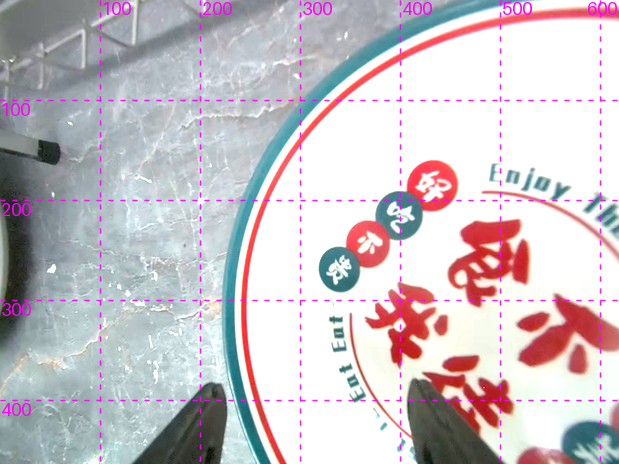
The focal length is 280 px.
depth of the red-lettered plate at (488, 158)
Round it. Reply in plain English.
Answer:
0.10 metres from the camera.
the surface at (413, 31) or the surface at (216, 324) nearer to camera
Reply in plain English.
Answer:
The surface at (413, 31) is nearer.
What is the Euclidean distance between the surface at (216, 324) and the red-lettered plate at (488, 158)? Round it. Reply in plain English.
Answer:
Looks like 0.15 metres.
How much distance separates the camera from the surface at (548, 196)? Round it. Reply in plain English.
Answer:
Somewhere near 0.09 metres.
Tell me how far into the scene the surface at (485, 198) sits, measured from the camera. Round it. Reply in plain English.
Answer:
The depth is 0.10 metres.
